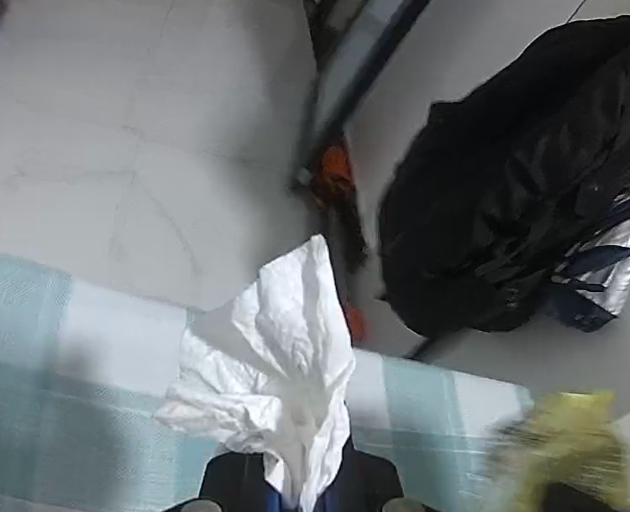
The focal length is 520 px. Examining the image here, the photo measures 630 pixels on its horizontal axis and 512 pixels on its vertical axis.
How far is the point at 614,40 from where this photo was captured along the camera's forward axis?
1.479 ft

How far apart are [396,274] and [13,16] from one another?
126.3 cm

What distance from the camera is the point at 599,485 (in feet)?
0.570

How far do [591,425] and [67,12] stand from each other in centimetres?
157.8

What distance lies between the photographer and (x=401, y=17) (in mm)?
860

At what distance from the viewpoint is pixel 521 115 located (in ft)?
1.812

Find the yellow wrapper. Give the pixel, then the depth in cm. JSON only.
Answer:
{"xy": [566, 446], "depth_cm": 18.6}

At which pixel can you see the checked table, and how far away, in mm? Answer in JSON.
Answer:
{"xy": [20, 387], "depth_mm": 237}

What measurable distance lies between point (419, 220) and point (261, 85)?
3.237 feet

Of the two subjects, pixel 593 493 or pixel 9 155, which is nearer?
pixel 593 493

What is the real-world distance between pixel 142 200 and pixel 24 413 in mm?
767

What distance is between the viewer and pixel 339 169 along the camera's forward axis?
3.897ft

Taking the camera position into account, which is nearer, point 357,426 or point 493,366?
point 357,426

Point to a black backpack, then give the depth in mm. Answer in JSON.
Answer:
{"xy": [532, 169], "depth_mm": 473}

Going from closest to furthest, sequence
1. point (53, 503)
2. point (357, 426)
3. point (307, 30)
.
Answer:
1. point (53, 503)
2. point (357, 426)
3. point (307, 30)

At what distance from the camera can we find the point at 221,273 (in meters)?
0.935

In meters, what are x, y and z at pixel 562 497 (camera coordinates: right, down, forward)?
(0.099, 0.093, 0.171)

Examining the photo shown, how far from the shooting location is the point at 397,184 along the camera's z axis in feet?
2.394

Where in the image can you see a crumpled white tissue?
(276, 362)

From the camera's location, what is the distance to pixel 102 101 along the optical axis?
1.083 metres

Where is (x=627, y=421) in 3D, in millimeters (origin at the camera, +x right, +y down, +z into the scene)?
(347, 177, 475)
